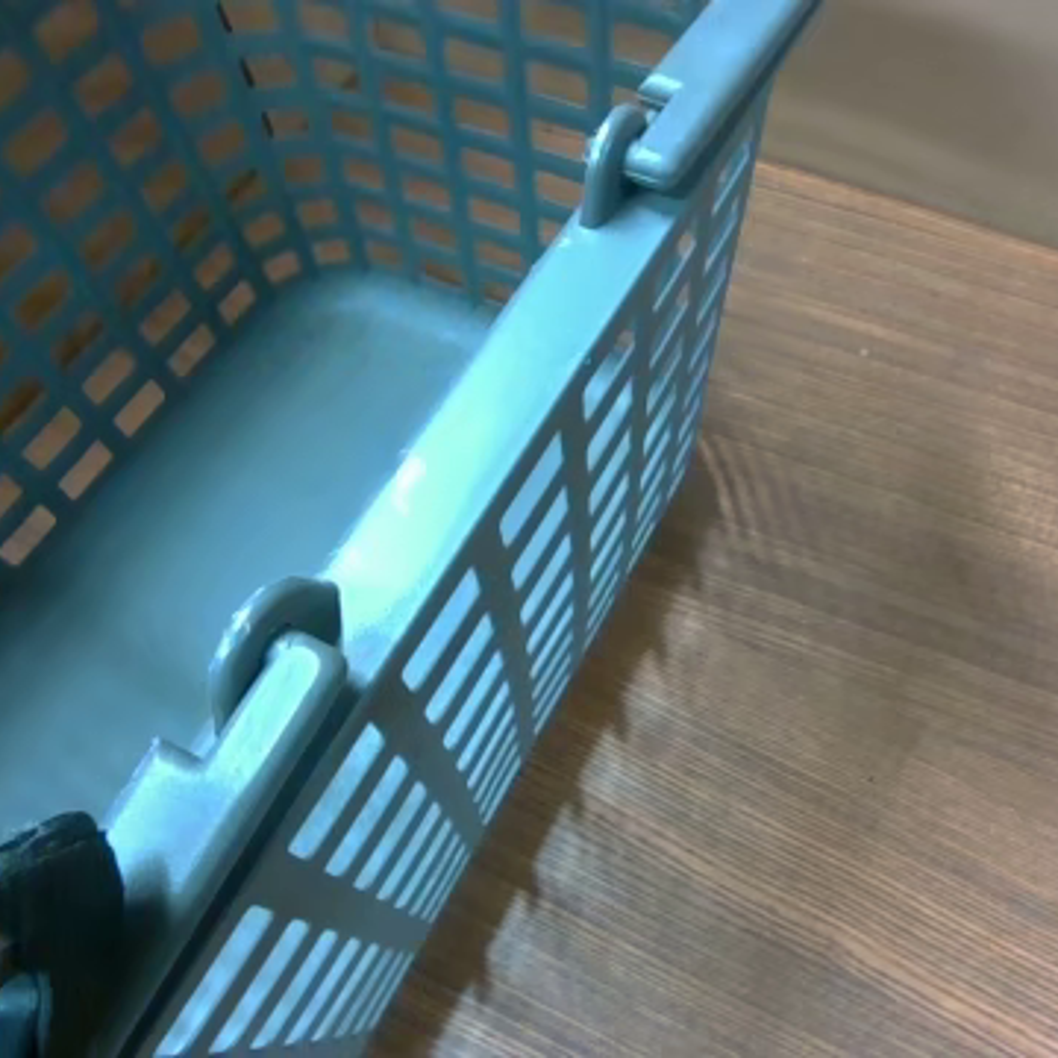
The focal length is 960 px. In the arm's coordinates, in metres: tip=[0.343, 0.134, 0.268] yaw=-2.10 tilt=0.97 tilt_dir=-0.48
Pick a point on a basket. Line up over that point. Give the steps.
Basket: at (186, 362)
Going straight down, the gripper lands at: (663, 1009)
Offset right in the image ~ -0.222 m
Offset up in the image ~ 0.272 m
Image right, in the arm's axes = (cos(yaw), sin(yaw)) = (cos(-2.10), sin(-2.10)) = (-0.505, -0.863)
Image up, in the arm's axes = (-sin(yaw), cos(yaw)) = (0.863, -0.505)
Move = offset right * image right + offset up * image up = -0.222 * (-0.505, -0.863) + 0.272 * (0.863, -0.505) = (0.347, 0.054) m
New position = tip + move = (0.343, 0.134) + (0.347, 0.054) = (0.690, 0.188) m
Distance to move = sqrt(0.347**2 + 0.054**2) = 0.351 m
Lined up to begin with (within 0.02 m)? 0.351 >= 0.02, so no
